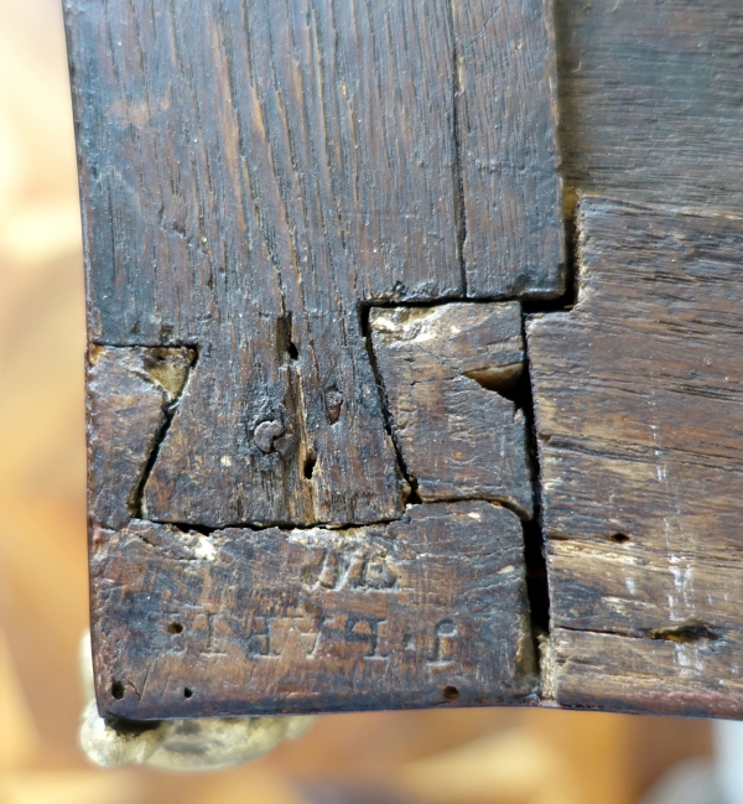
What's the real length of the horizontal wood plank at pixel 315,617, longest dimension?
4.7cm.
